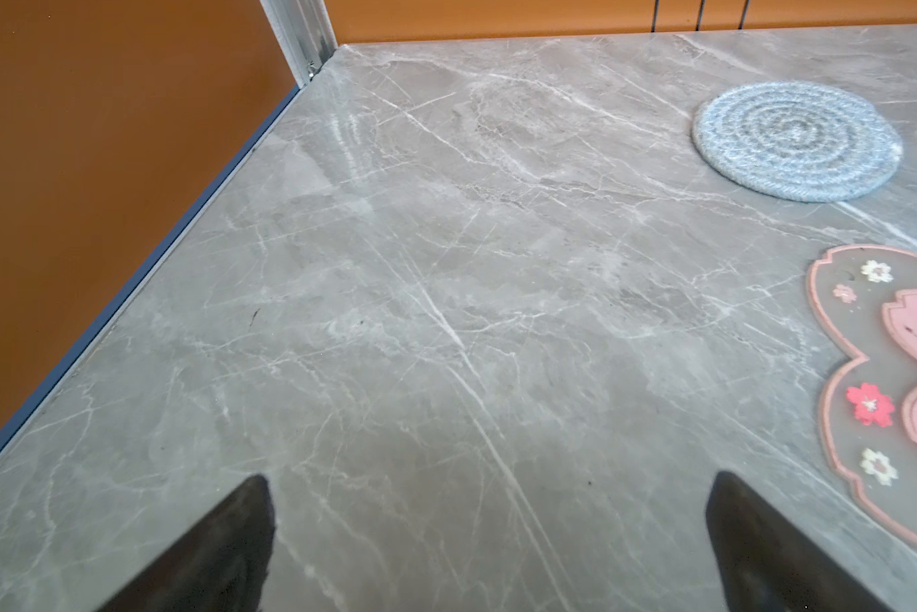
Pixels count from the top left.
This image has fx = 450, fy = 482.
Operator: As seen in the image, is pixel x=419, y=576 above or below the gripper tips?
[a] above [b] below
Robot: b
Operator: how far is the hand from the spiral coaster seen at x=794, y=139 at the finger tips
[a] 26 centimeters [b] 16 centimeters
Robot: a
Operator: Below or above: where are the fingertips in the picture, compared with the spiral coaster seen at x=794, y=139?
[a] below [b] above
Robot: a
